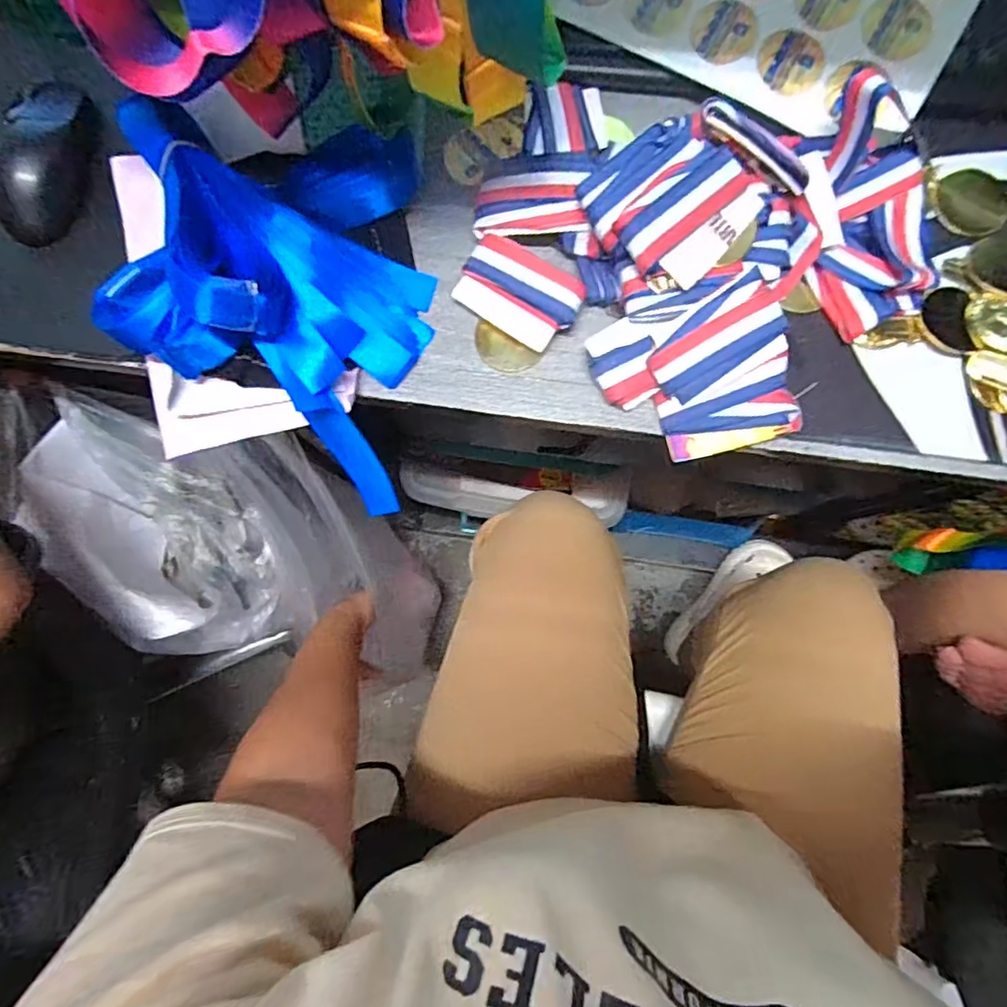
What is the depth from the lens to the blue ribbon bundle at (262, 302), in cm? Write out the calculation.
Opposite edges: (367, 132), (370, 513)
Real span across the line of sight ≈ 23.3 cm
Span in the image = √((370 - 367)² + (513 - 132)²) = 381 px
Focal length ≈ 590 px
Distance = focal length × real span / span in the image = 590 × 23.3 / 381 = 36.1 cm
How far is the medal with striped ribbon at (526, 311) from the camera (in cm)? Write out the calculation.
Opposite edges: (462, 266), (569, 329)
Real span across the line of sight ≈ 7.7 cm
Span in the image = √((569 - 462)² + (329 - 266)²) = 124 px
Distance = focal length × real span / span in the image = 590 × 7.7 / 124 = 36.6 cm
